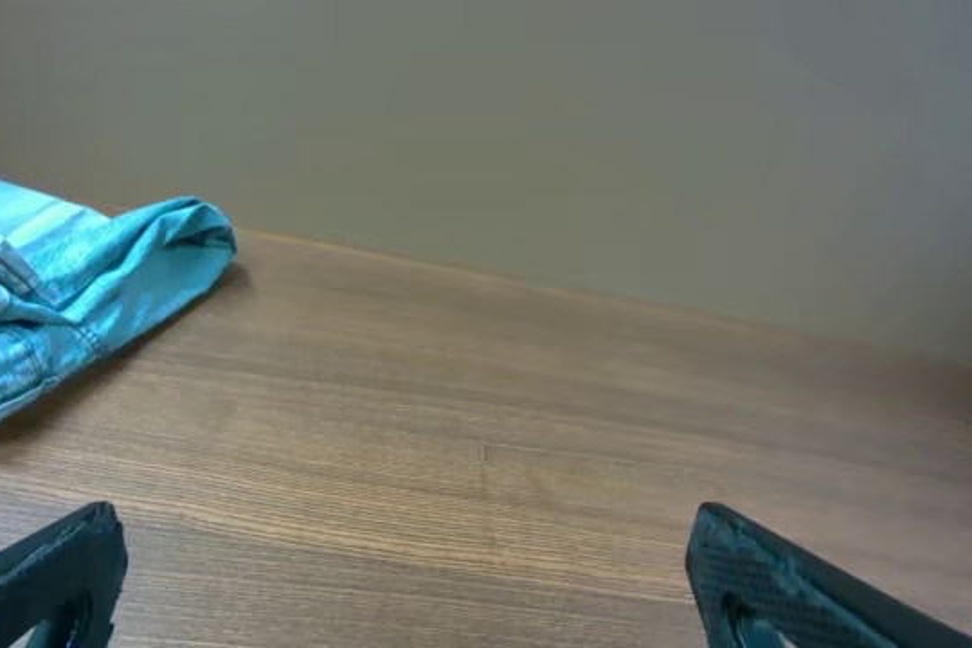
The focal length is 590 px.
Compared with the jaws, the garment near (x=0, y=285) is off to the left.
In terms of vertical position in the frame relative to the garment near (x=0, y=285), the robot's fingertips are further down.
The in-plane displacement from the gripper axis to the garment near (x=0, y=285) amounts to 21.9 centimetres left and 4.5 centimetres down.
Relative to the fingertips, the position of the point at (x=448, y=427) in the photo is higher.
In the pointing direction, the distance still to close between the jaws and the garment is 21.6 centimetres.
